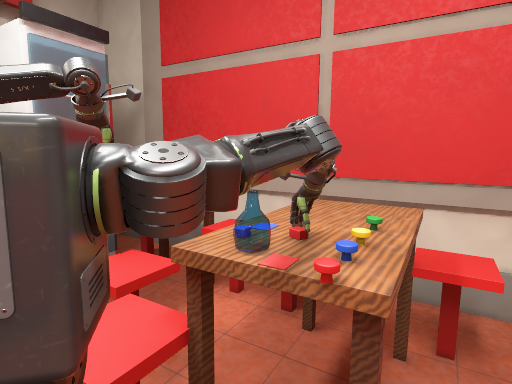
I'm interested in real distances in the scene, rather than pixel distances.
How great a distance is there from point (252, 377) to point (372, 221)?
3.093ft

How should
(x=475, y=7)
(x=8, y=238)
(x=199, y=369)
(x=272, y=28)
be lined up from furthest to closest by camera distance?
(x=272, y=28) > (x=475, y=7) > (x=199, y=369) > (x=8, y=238)

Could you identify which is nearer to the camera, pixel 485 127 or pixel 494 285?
pixel 494 285

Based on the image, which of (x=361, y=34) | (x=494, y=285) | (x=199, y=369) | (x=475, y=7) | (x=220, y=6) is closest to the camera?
(x=199, y=369)

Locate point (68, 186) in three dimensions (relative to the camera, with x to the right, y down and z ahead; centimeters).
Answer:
(-16.5, -0.5, 27.5)

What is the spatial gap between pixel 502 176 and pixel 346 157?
944 mm

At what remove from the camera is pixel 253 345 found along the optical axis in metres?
1.698

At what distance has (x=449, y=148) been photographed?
200.5 centimetres

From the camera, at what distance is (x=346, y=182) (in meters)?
2.382

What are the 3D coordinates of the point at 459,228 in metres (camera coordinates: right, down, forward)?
(1.351, 0.242, 2.076)

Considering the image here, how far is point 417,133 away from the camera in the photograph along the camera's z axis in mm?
2089

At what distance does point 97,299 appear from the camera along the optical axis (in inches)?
14.09

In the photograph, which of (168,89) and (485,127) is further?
(168,89)

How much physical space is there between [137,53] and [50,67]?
323.0 cm

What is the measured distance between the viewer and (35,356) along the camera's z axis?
0.272m

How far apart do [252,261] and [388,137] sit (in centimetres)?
176.4

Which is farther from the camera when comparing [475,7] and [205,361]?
[475,7]

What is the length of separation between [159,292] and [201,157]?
7.179 ft

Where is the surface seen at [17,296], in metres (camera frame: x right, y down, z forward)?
(-0.200, 0.088, 0.262)

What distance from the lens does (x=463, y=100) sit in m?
1.940

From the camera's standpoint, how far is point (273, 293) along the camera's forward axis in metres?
2.318

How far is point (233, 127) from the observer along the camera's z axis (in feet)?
9.314

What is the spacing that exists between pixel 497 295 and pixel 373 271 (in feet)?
5.941
